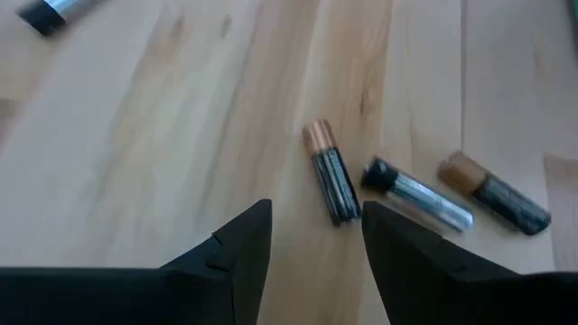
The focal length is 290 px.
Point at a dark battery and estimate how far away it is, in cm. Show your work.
Location: (336, 185)
Opposite edges: (314, 122), (348, 220)
Span in the image = sqrt((348 - 314)^2 + (220 - 122)^2) = 104 px
True span: about 4.9 cm
Depth = focal length * true span / span in the image = 290 * 4.9 / 104 = 13.7 cm
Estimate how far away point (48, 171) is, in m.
0.14
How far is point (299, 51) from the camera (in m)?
0.17
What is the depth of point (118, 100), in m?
0.15
